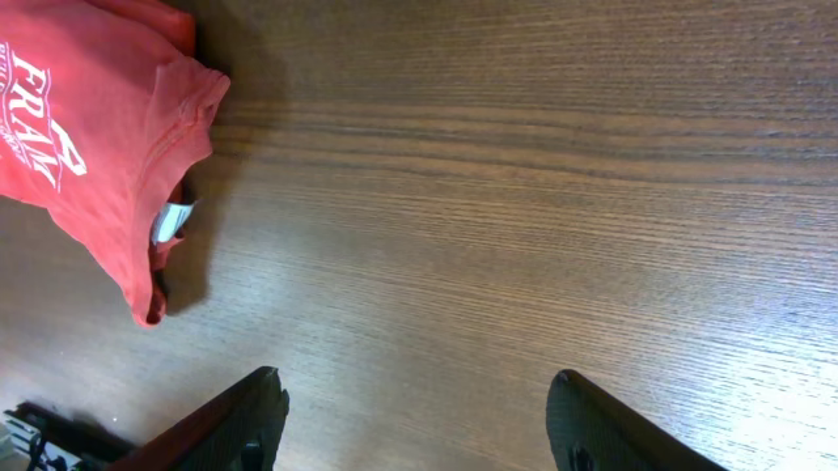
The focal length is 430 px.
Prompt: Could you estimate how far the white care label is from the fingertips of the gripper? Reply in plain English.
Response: Right now, the white care label is 27.3 cm from the gripper tips.

